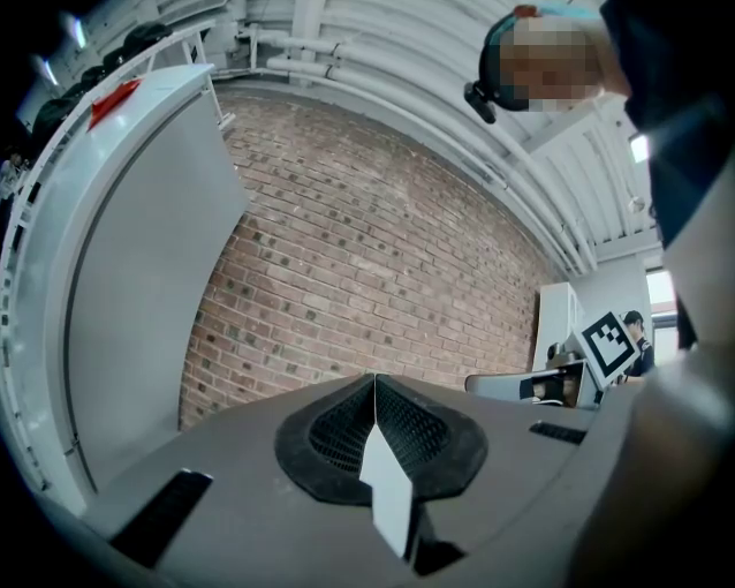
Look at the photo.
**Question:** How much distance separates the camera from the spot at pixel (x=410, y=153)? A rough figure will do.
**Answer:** 954 mm

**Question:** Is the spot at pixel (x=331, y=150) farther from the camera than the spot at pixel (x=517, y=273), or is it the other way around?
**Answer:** The spot at pixel (x=517, y=273)

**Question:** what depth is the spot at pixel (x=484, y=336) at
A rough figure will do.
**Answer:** 938 mm

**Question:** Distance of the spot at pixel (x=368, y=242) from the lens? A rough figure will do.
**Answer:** 789 mm

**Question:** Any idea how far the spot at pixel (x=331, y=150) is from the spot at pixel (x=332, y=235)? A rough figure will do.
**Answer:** 545 mm

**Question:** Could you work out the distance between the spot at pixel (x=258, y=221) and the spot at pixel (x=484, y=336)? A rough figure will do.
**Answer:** 1361 mm

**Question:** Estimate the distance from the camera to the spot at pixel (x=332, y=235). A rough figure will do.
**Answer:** 745 mm

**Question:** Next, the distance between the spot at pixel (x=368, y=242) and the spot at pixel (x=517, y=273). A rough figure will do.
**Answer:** 1253 mm

